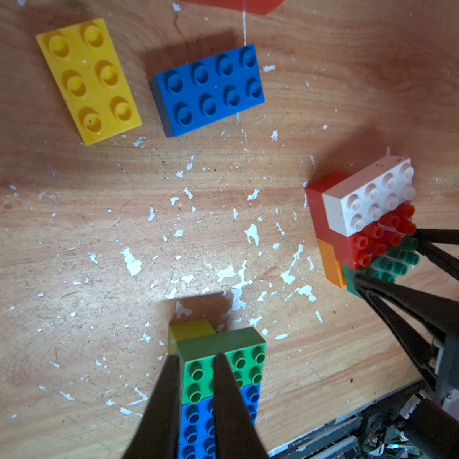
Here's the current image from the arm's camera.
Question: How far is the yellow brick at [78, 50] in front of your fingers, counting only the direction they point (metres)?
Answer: 0.079 m

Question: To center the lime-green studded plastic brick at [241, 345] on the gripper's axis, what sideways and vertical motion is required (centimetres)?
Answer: right 3.2 cm, down 6.6 cm

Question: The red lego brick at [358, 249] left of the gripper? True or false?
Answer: false

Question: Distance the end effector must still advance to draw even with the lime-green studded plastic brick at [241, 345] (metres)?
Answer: 0.063 m

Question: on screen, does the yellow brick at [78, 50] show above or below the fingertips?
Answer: above

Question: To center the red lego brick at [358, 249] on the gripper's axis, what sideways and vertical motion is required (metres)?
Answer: right 0.127 m, down 0.020 m

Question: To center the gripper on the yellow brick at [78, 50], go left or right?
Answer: left

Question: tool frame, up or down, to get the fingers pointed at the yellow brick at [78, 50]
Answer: up

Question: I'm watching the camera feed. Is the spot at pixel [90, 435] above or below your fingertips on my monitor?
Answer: below

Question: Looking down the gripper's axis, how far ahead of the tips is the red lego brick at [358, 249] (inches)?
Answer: 4.3 in

